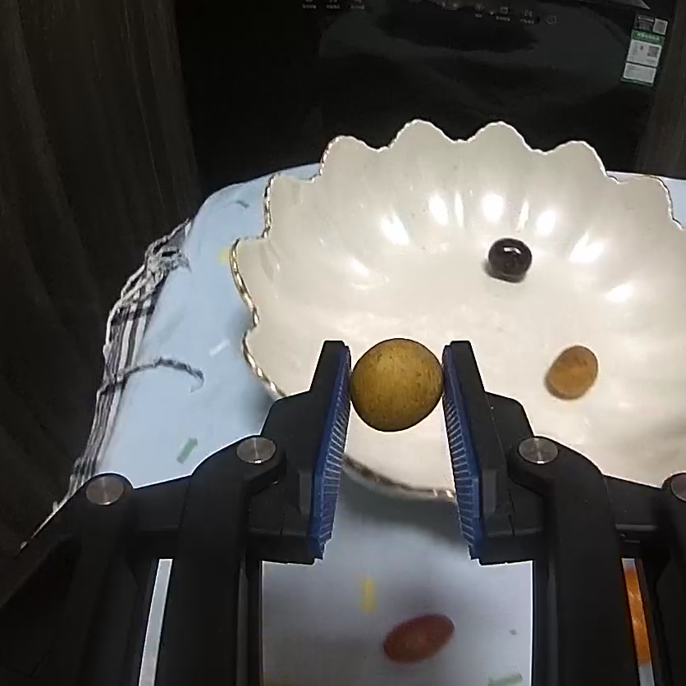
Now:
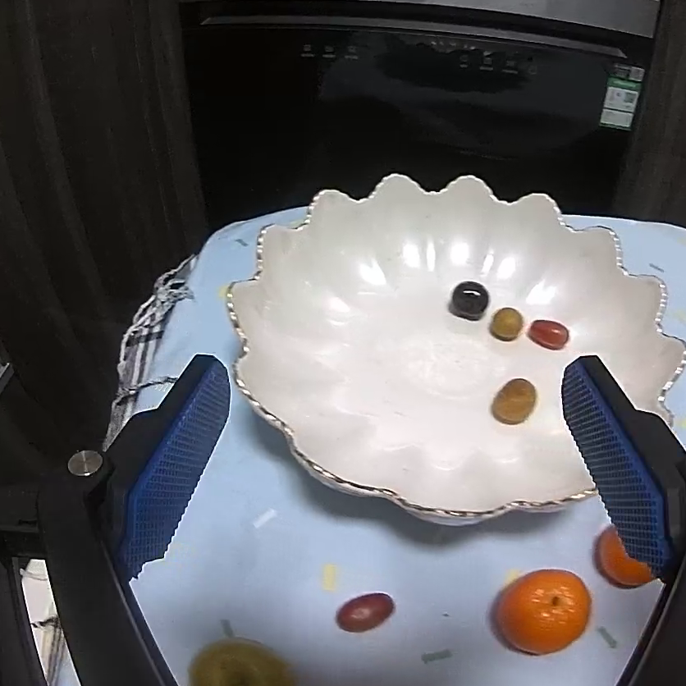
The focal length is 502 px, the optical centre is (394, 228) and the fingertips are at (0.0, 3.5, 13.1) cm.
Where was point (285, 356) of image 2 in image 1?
[301, 327]
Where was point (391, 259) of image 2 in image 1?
[416, 215]
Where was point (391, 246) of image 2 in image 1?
[416, 200]
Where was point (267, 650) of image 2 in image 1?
out of view
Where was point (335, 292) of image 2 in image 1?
[354, 252]
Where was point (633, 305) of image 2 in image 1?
out of view
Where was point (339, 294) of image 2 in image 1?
[358, 254]
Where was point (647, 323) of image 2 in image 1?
out of view
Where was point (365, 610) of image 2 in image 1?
[419, 636]
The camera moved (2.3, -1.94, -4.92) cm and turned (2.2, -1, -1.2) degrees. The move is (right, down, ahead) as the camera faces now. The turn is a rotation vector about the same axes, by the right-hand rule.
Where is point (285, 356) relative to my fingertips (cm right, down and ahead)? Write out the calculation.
Match in image 1: (301, 327)
Lens distortion: too large to triangulate
Depth by eye ≈ 30.1 cm
Right of the camera ≈ -6.8 cm
Down from the camera ≈ 8.0 cm
From the fingertips = (right, down, depth) - fingertips = (-6.8, 8.0, 30.1) - (0.0, 3.5, 13.1) = (-6.8, 4.5, 17.0) cm
Between the fingers? no
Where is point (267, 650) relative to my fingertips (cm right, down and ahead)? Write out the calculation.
Match in image 1: out of view, so can't triangulate
Depth by eye ≈ 15.5 cm
Right of the camera ≈ -5.5 cm
Down from the camera ≈ 18.3 cm
From the fingertips = (right, down, depth) - fingertips = (-5.5, 18.3, 15.5) - (0.0, 3.5, 13.1) = (-5.5, 14.8, 2.4) cm
Between the fingers? no
